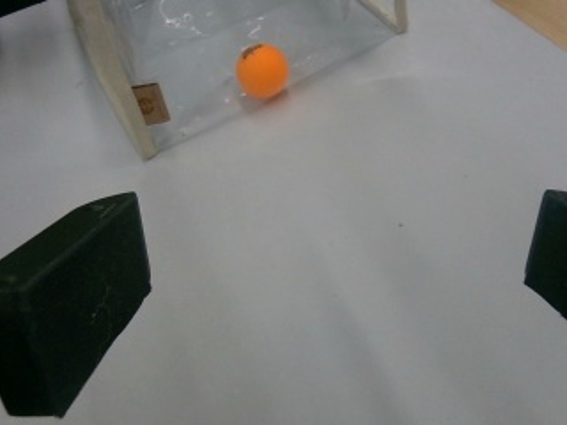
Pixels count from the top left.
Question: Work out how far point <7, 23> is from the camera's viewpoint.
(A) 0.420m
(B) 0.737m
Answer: A

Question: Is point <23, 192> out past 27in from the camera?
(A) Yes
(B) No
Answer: B

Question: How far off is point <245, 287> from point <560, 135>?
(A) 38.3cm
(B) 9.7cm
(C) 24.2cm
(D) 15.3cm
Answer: C

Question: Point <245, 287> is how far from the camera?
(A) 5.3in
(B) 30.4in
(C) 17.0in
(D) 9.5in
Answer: D

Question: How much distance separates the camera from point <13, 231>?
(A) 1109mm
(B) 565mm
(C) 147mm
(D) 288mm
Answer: D

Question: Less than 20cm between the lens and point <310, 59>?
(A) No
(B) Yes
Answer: A

